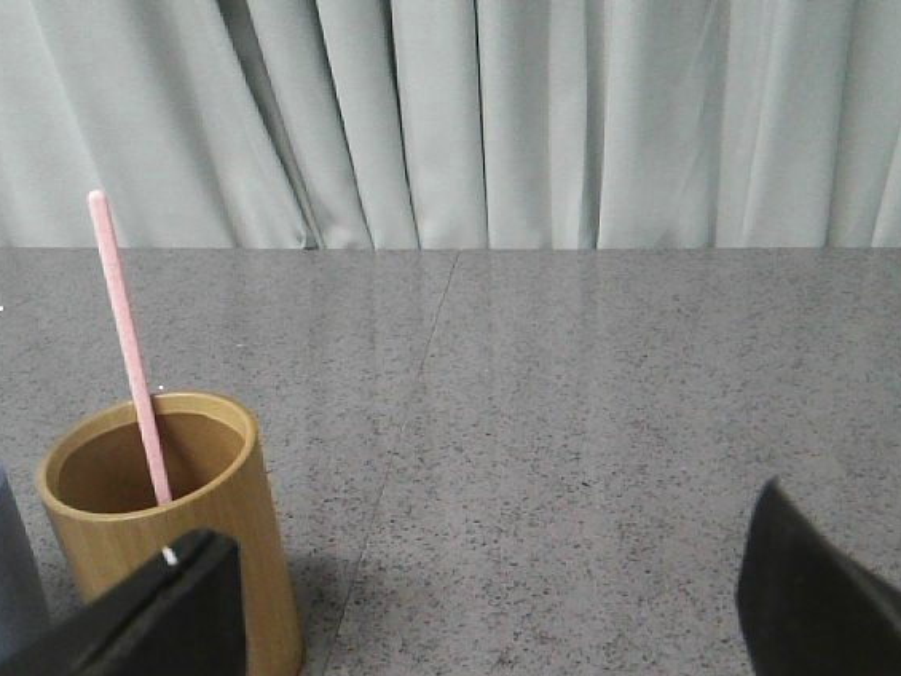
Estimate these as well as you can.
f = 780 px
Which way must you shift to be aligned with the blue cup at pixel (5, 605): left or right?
left
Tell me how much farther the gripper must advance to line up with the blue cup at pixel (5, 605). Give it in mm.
167
